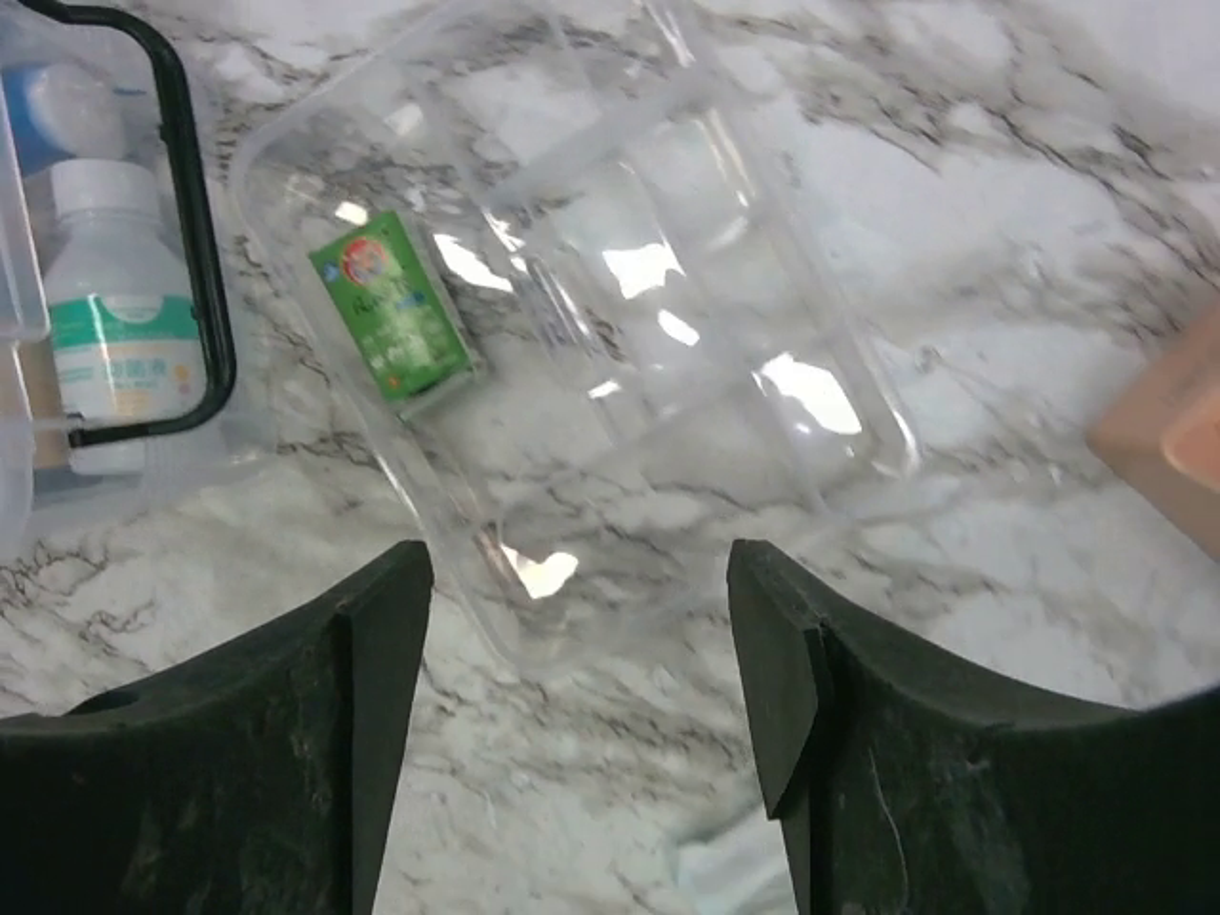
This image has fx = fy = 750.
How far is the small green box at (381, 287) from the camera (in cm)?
24.1
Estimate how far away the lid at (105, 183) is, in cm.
23.9
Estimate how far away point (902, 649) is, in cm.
8.9
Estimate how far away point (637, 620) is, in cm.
27.1
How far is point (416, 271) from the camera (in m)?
0.242
